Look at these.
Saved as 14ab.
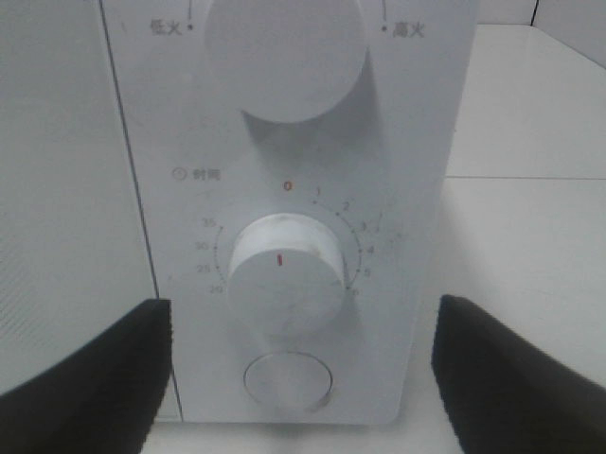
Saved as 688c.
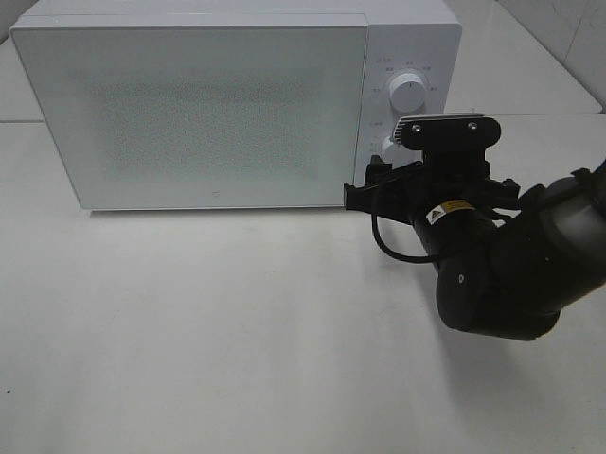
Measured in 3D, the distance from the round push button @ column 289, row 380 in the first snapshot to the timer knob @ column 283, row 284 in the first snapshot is 6.6 centimetres.
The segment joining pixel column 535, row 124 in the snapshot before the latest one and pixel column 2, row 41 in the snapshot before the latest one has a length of 50.8 centimetres.
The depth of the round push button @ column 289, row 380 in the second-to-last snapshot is 19.4 centimetres.
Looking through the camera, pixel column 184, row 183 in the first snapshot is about 14.7 centimetres away.
